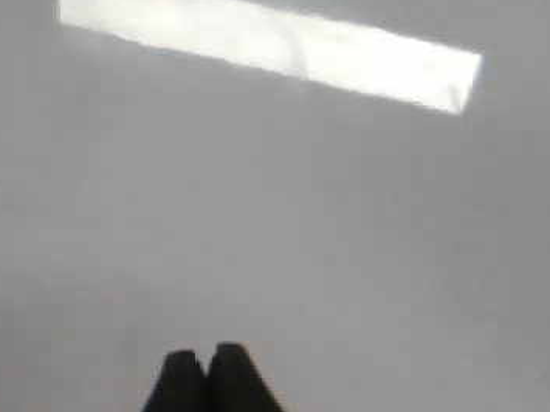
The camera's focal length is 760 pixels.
Along the camera's viewing axis, pixel x=505, y=137 is 0.21 m out.
In camera coordinates, pixel x=262, y=163 has a depth of 0.20 m.
Measured from the camera, pixel x=448, y=109 is 0.21 m away.
distance from pixel x=312, y=39 to pixel x=344, y=217 is roughly 0.05 m
Pixel x=372, y=326 lies at roughly 0.20 m from the camera.
Measured from the camera, pixel x=344, y=217 is 0.20 m away.
Seen from the camera, pixel x=312, y=39 lies at a depth of 0.21 m.
